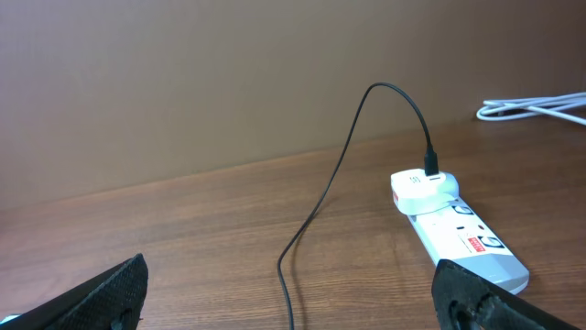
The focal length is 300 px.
tool tip to the socket @ x=462, y=233: 27.1 cm
the white adapter @ x=424, y=187/the charger @ x=315, y=206 closer to jaws: the white adapter
